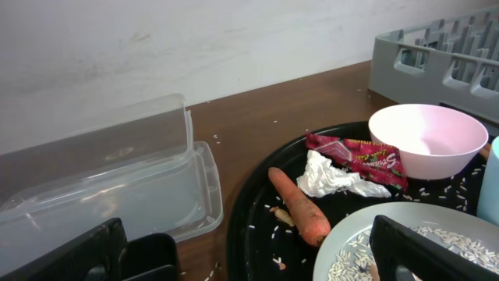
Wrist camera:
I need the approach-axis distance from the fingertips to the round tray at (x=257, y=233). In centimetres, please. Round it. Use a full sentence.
The approach-axis offset between the TCP and the round tray at (x=257, y=233) is 13 cm.
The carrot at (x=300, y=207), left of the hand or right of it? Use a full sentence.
The lateral correction needed for the carrot at (x=300, y=207) is to the right.
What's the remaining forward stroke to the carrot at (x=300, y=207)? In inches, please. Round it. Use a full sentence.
The approach depth from the fingertips to the carrot at (x=300, y=207) is about 5 in.
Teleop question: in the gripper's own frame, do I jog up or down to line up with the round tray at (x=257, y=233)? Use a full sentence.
For pointing at the round tray at (x=257, y=233), the required vertical shift in gripper coordinates is down.
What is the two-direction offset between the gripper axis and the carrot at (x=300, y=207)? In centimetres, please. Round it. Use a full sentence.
The alignment correction needed for the carrot at (x=300, y=207) in gripper coordinates is 5 cm to the right and 11 cm down.
